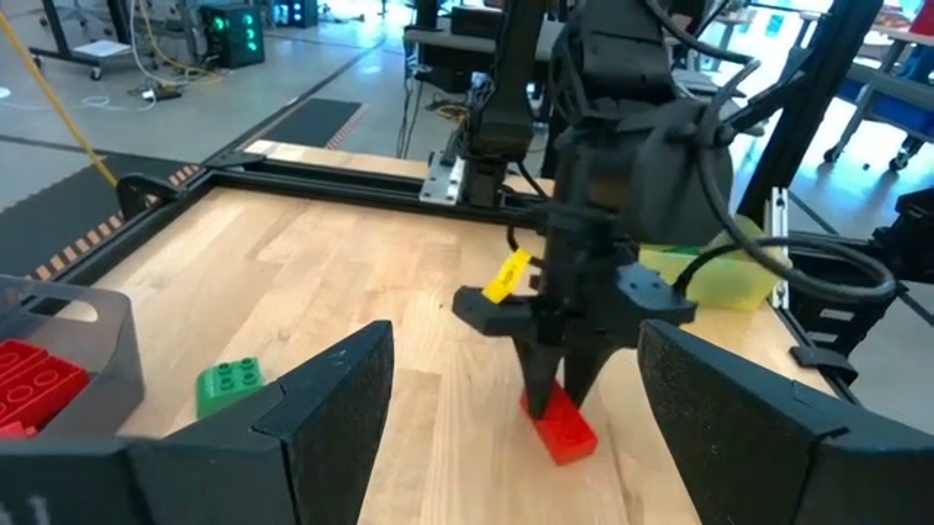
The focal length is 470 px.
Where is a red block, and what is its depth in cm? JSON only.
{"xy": [569, 438], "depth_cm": 34.9}
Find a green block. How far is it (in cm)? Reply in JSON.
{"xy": [231, 379], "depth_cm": 35.2}
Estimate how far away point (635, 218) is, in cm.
24.9
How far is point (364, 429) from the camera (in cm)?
8.7
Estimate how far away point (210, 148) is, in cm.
278.4
